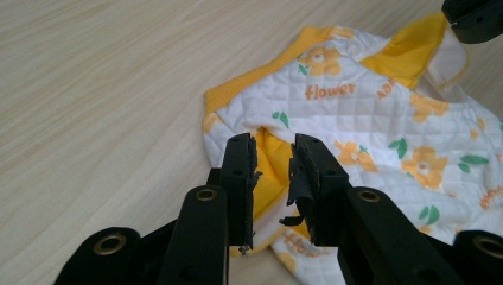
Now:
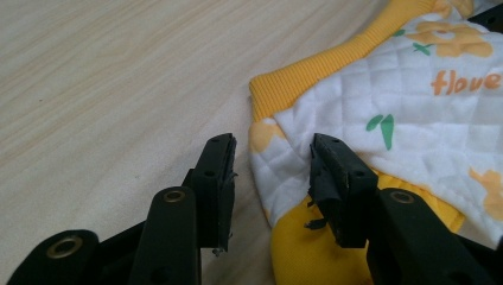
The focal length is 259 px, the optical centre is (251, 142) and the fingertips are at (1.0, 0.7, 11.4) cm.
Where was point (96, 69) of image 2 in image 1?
[96, 87]
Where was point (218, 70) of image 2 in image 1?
[182, 85]
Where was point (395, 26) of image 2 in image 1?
[298, 52]
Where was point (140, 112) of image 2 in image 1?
[128, 115]
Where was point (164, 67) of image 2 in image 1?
[144, 84]
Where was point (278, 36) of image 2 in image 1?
[222, 61]
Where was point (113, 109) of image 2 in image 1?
[109, 114]
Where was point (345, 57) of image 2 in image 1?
[262, 74]
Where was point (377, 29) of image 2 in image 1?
[287, 55]
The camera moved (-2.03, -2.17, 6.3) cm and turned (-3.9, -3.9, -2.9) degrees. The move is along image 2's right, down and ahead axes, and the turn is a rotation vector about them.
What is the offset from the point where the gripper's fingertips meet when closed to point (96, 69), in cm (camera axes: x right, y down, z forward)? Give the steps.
Same point in image 1: (96, 87)
Lens distortion: small
With the camera's turn undone = (96, 87) rotated by (3.9, 3.9, 2.9) degrees = (120, 63)
Shift in x = 120 − 96 = 24 px
Pixels from centre = 120 − 251 = -131 px
Depth = (focal length × move right − pixels from centre × move ahead) / shift = (259 × (-2.03) − (-131) × 6.3) / 24 = (-525.77 − (-825.3)) / 24 = 299.53 / 24 = 12.5 cm
Right of the camera = (x − centre x) × depth / focal length = (96 − 251) × 12.5 / 259 = -7.5 cm
Down from the camera = (y − centre y) × depth / focal length = (69 − 142) × 12.5 / 259 = -3.5 cm
From the fingertips = (right, down, depth) − fingertips = (-7.5, -3.5, 12.5) − (1.0, 0.7, 11.4) = (-8.5, -4.2, 1.1) cm
Between the fingers? no
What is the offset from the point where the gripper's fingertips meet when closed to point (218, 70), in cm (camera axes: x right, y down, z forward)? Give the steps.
Same point in image 1: (182, 85)
Lens distortion: small, but the point shifts too little to triangulate reliably
Depth ≈ 13.3 cm
Right of the camera = (x − centre x) × depth / focal length = (218 − 251) × 13.3 / 259 = -1.7 cm
Down from the camera = (y − centre y) × depth / focal length = (70 − 142) × 13.3 / 259 = -3.7 cm
From the fingertips = (right, down, depth) − fingertips = (-1.7, -3.7, 13.3) − (1.0, 0.7, 11.4) = (-2.7, -4.4, 1.9) cm
Between the fingers? no
